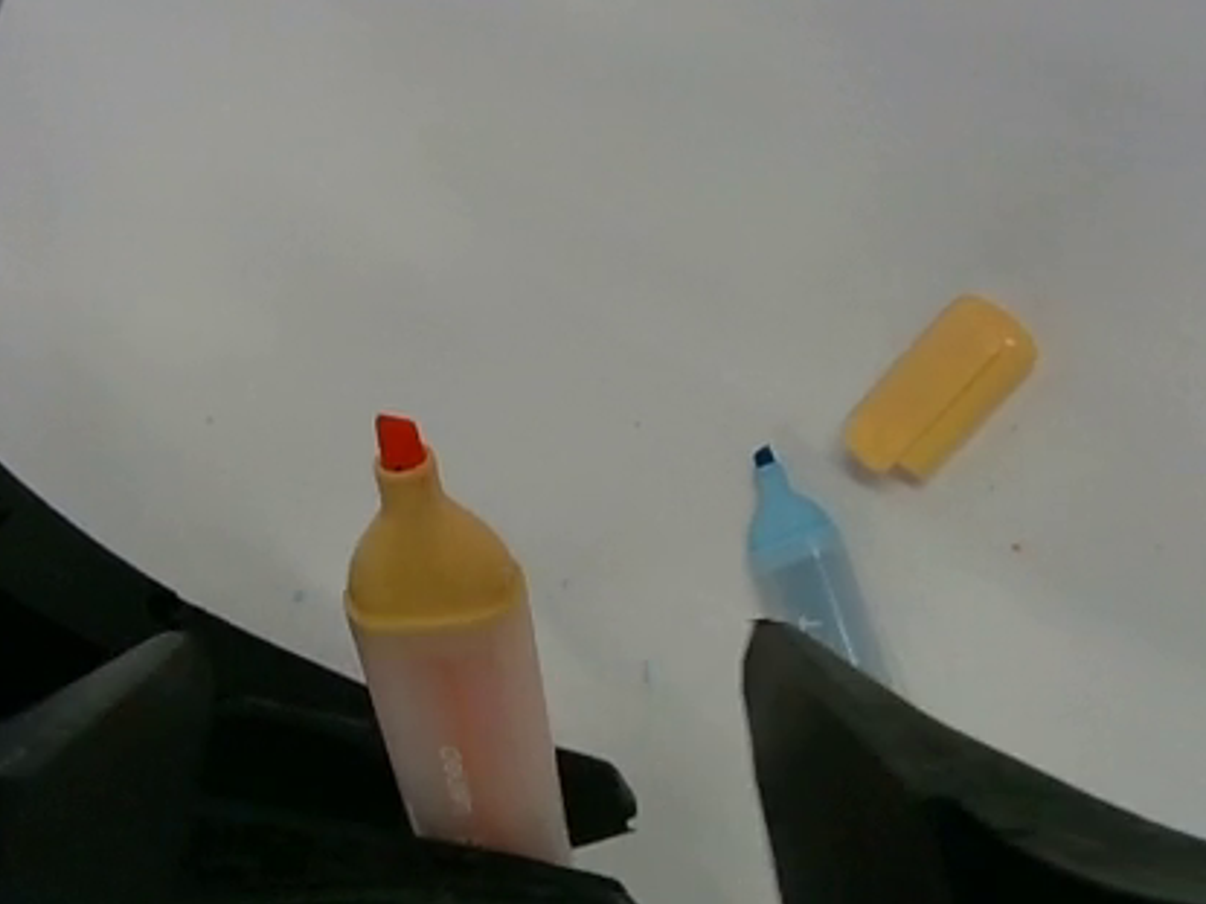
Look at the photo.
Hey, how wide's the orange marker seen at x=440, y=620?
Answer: ~0.022 m
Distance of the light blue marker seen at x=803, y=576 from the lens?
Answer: ~0.275 m
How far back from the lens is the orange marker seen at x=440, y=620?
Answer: ~0.143 m
